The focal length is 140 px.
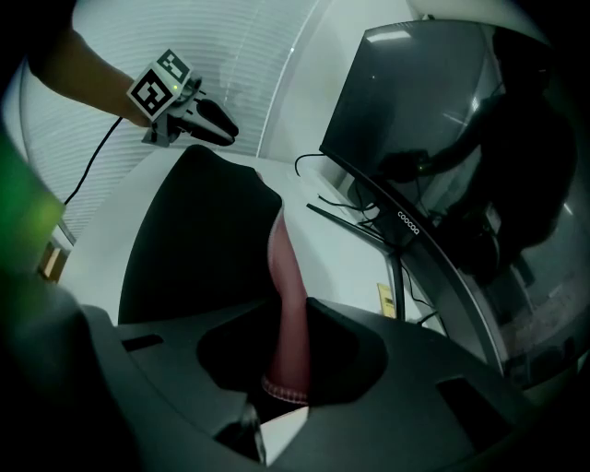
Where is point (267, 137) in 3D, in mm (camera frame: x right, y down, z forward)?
(-102, -341, 437)

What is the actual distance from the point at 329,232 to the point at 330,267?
8.4cm

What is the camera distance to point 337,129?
0.29 meters

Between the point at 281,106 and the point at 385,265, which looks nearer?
the point at 385,265

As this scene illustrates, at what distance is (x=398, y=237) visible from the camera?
27.0 cm

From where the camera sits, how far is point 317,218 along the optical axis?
0.962ft

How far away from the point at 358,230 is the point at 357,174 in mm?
119

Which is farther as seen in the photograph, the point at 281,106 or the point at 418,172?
the point at 281,106

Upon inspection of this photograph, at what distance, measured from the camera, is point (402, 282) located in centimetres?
20.5

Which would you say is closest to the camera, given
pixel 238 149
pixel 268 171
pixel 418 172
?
pixel 418 172

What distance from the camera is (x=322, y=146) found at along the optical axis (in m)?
0.35

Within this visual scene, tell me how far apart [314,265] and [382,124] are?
0.27 m

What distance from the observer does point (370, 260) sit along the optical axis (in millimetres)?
255

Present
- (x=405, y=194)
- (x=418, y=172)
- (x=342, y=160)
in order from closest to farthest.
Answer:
(x=418, y=172) < (x=405, y=194) < (x=342, y=160)

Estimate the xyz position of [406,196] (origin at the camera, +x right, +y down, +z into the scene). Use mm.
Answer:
(167, -55, 176)

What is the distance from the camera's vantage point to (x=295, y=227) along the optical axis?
24.7 cm

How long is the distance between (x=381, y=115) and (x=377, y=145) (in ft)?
0.19

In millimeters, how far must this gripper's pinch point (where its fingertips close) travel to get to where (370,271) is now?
191

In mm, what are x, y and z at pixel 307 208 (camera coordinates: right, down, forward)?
(24, -54, 305)

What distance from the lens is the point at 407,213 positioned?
17.7cm

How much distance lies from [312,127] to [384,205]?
445 millimetres

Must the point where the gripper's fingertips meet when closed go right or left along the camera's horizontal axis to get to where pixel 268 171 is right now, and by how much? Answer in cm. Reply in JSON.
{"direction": "left", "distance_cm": 7.5}

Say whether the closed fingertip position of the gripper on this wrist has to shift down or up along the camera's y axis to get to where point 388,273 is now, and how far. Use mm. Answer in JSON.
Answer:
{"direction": "down", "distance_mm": 28}

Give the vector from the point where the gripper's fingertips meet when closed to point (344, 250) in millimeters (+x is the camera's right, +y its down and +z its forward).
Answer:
(96, -21, 143)

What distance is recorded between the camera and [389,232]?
291 mm

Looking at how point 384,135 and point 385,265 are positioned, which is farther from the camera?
point 385,265

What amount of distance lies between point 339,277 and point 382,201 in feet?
0.49
